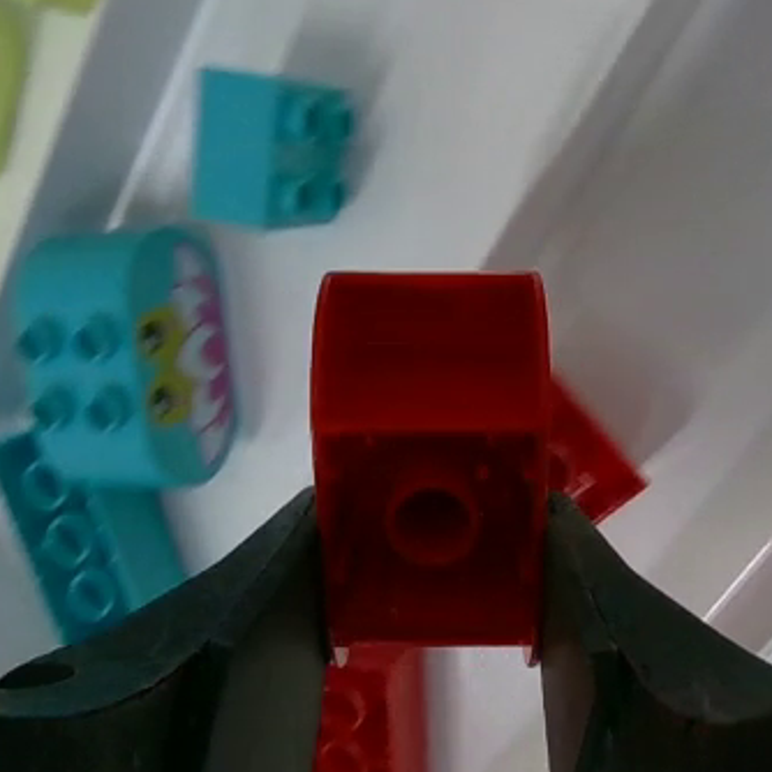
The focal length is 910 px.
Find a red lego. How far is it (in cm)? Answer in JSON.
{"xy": [433, 375], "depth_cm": 12.4}
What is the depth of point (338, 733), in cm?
22.5
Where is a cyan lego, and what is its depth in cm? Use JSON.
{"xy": [273, 139], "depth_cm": 18.5}
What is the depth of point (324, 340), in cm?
12.7
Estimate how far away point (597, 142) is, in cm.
19.6
